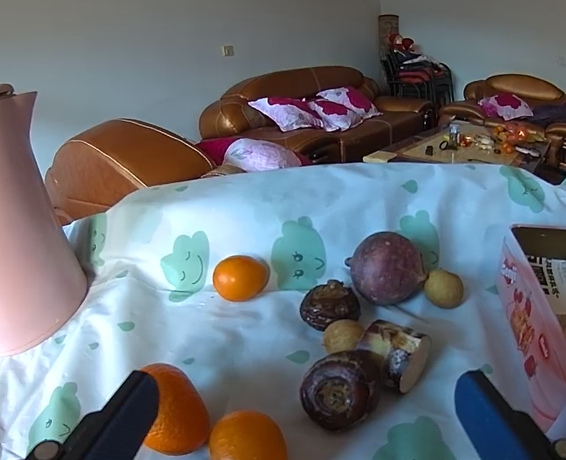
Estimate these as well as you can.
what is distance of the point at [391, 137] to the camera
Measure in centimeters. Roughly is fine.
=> The point at [391, 137] sits about 276 cm away.
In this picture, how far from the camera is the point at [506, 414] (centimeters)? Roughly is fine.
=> I'd say 7 cm.
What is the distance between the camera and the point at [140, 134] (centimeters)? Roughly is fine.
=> It's roughly 118 cm from the lens.
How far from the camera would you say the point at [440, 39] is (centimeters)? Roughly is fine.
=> That's 365 cm.
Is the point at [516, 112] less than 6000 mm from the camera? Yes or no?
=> Yes.
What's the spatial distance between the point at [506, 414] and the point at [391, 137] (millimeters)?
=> Approximately 2925 mm.
